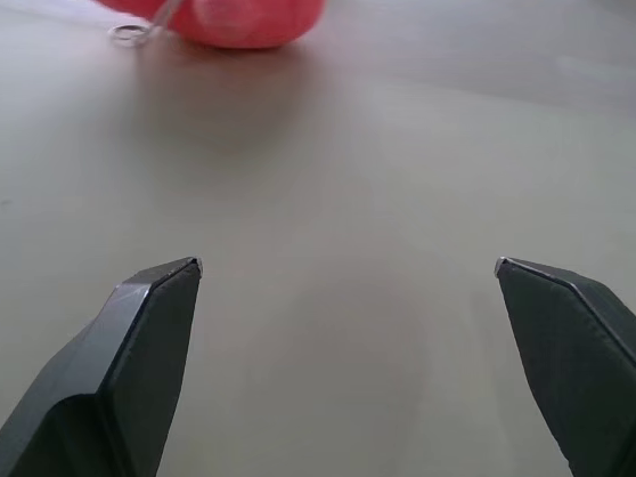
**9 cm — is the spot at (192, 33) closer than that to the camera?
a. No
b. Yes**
a.

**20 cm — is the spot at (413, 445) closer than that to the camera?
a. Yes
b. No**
a.

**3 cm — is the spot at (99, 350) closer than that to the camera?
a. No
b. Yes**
a.

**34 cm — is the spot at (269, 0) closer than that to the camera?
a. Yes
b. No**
a.

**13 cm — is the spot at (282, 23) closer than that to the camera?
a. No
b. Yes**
a.

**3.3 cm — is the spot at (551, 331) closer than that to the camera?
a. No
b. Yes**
a.

